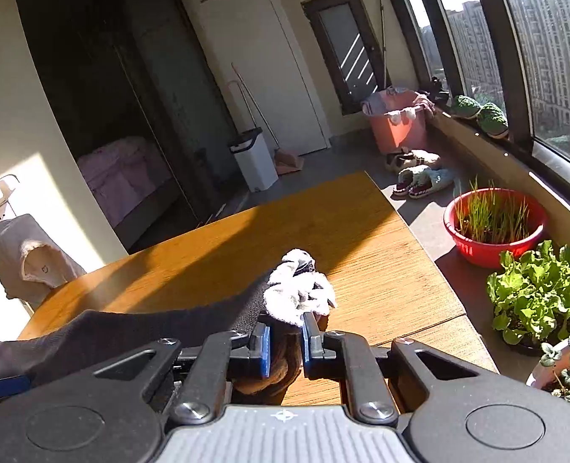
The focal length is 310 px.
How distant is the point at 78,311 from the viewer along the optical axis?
35.9 cm

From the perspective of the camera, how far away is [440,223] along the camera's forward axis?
108.9 centimetres

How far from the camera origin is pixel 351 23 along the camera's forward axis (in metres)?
1.95

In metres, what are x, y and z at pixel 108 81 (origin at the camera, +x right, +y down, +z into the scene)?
(-1.036, -0.898, 1.497)

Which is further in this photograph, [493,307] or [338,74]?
[338,74]

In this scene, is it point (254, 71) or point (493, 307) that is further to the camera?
point (254, 71)

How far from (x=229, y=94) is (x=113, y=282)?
221.7 cm

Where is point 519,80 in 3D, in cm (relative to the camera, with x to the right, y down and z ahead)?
(82.1, -54.2, 78.2)

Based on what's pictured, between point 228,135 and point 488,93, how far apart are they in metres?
1.86

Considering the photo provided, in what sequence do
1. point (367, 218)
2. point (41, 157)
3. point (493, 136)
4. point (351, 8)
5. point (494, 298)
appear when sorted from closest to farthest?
point (367, 218) < point (494, 298) < point (41, 157) < point (493, 136) < point (351, 8)

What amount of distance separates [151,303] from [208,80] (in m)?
2.33

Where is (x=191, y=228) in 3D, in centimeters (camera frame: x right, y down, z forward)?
(-56.8, -2.1, 185.9)

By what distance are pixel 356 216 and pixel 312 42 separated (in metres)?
2.26

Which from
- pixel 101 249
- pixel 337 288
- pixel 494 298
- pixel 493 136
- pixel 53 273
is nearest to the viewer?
pixel 337 288

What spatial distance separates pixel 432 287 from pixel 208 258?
0.24m

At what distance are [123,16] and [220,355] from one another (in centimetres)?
192.7

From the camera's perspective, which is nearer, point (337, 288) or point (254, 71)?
point (337, 288)

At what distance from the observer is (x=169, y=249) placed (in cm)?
41.3

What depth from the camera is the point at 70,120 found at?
1.40 meters

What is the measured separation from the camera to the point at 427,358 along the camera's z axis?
0.08 m

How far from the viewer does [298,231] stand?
32.7cm

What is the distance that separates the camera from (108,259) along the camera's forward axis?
94.9cm

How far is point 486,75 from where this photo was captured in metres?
1.15
